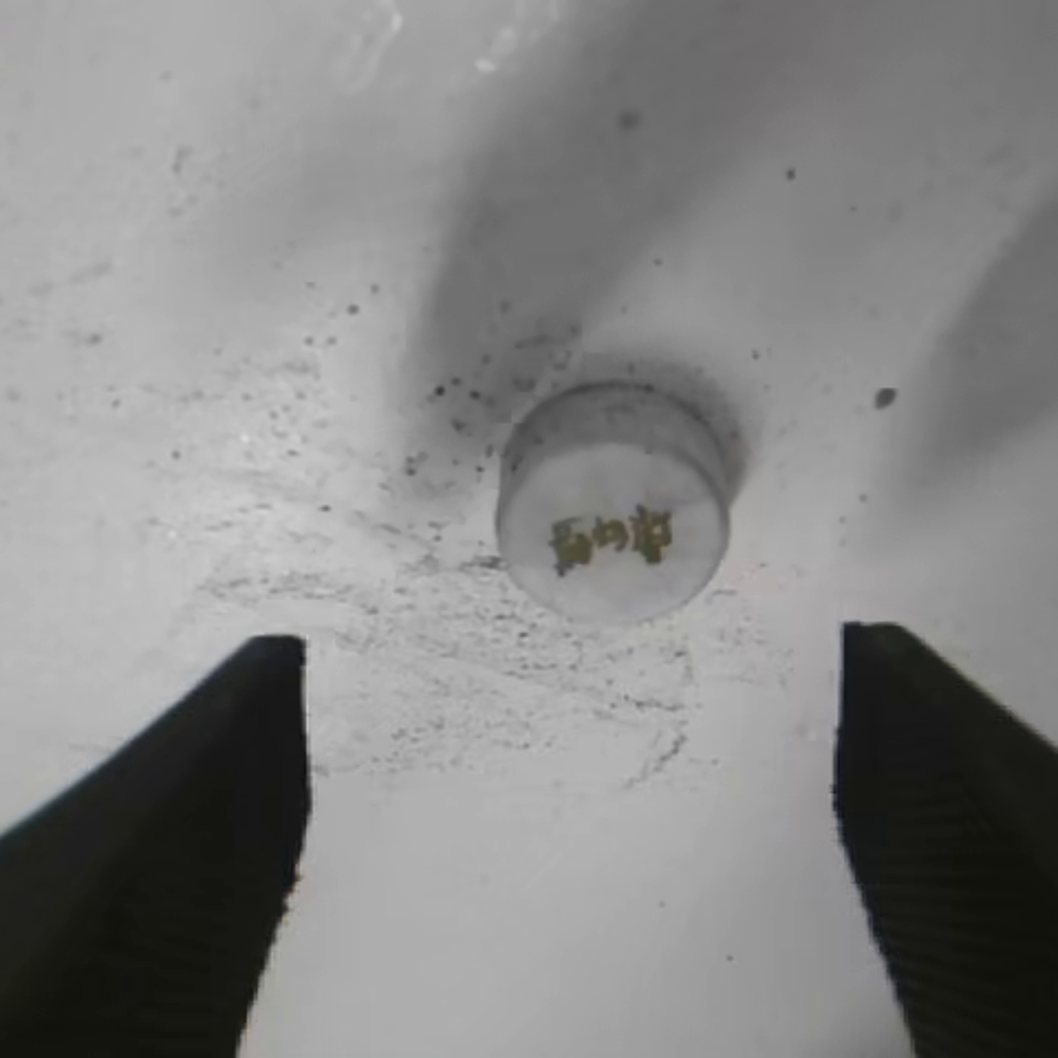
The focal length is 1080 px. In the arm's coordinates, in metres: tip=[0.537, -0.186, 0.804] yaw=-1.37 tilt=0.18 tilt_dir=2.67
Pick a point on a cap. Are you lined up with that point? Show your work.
Cap: at (613, 501)
Where the gripper would land: (590, 608)
Offset right in the picture: about 0.003 m
Offset up in the picture: about 0.017 m
Picture right, in the arm's axes = (cos(yaw), sin(yaw)) = (cos(-1.37), sin(-1.37)) = (0.199, -0.980)
Picture up, in the arm's axes = (-sin(yaw), cos(yaw)) = (0.980, 0.199)
Move = offset right * picture right + offset up * picture up = 0.003 * (0.199, -0.980) + 0.017 * (0.980, 0.199) = (0.017, 0.000) m
New position = tip + move = (0.537, -0.186) + (0.017, 0.000) = (0.554, -0.186) m
Length of the move = sqrt(0.017^2 + 0.000^2) = 0.017 m
Lined up (within 0.02 m)? 0.017 < 0.02, so yes
